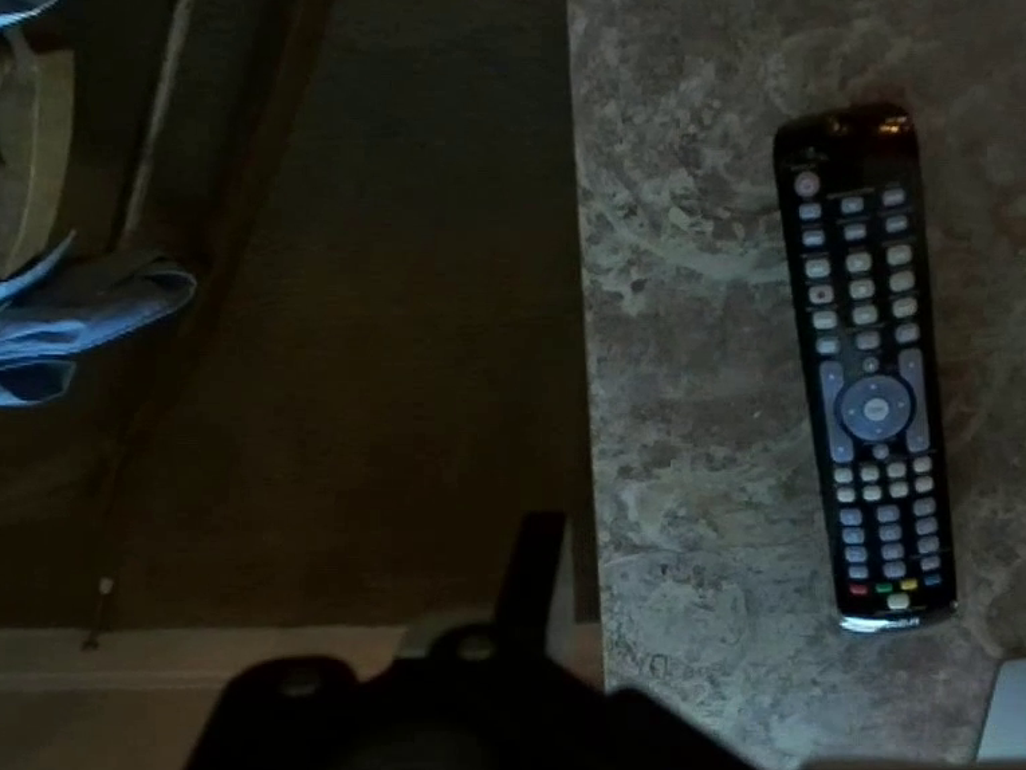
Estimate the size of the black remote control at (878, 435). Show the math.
Physical size ~ 19.7 cm
Edges: (840, 111), (901, 627)
Size in pixels = sqrt((901 - 840)**2 + (627 - 111)**2) = 520 px
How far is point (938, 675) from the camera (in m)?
0.442
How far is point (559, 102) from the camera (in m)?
0.890
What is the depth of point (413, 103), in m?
0.892
